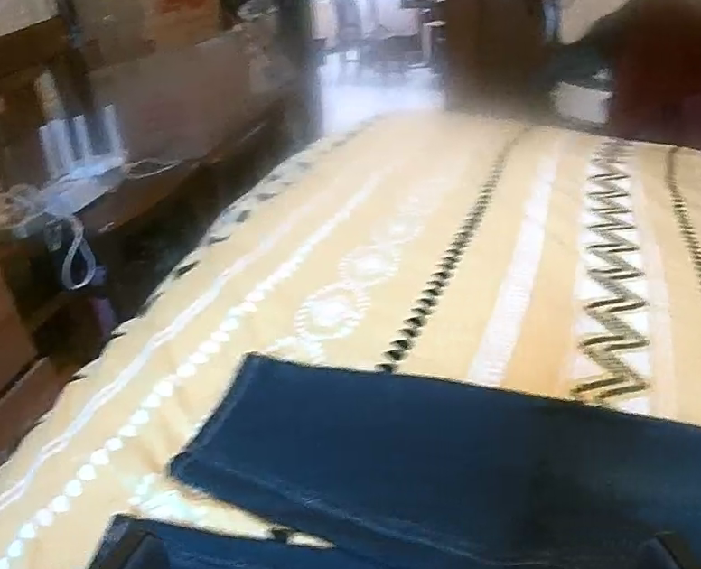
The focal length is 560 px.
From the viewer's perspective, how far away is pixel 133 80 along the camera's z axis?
1.346 meters

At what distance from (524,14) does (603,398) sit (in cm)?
166.5

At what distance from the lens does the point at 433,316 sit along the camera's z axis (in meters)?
0.550

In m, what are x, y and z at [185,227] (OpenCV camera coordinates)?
(-0.429, -0.160, 1.423)

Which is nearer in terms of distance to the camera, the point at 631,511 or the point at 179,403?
the point at 631,511

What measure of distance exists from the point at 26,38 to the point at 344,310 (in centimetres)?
128.4

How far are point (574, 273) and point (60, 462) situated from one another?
0.570 m

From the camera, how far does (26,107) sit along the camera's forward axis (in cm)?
124.9

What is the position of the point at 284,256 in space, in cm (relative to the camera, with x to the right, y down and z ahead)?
(-7.9, -3.5, 66.9)

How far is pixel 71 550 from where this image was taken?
332 millimetres

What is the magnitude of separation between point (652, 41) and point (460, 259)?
3.623 ft

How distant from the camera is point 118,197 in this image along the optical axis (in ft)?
4.258

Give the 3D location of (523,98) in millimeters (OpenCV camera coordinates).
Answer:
(553, -635, 1731)

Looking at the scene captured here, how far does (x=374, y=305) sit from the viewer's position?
569 millimetres

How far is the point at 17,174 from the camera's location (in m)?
1.240

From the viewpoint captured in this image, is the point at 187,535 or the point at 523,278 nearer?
the point at 187,535

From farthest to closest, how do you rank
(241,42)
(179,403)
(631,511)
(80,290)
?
(241,42), (80,290), (179,403), (631,511)

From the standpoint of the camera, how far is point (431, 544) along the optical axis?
0.330 m

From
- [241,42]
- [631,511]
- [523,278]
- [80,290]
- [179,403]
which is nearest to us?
[631,511]

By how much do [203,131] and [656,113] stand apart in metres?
1.220

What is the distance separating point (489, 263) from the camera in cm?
63.8

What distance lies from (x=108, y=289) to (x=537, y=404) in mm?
1071

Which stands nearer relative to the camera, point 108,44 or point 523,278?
point 523,278
